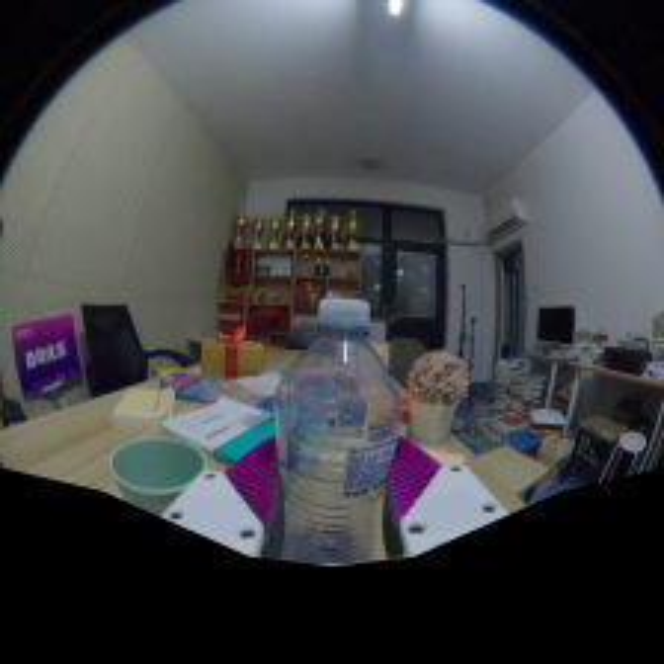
Prompt: Of the two, the spot at pixel (x=342, y=158) and the spot at pixel (x=535, y=286), which one is farther back?
Response: From the camera's viewpoint, the farther of the spot at pixel (x=342, y=158) and the spot at pixel (x=535, y=286) is the spot at pixel (x=342, y=158).

Prompt: Where in the image do you see a dark chair, and how far from the camera (in metres)?
Response: (x=120, y=342), 1.20 m

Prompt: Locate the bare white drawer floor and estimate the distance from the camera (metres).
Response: I can't see the bare white drawer floor here.

Prompt: what depth is the spot at pixel (x=475, y=294) at
Response: The distance from the camera to the spot at pixel (x=475, y=294) is 3.44 m.

Prompt: Tell me the depth offset from the pale green bowl at pixel (x=158, y=466) to the spot at pixel (x=392, y=250).
Response: The depth gap between the pale green bowl at pixel (x=158, y=466) and the farther spot at pixel (x=392, y=250) is 3.30 m.

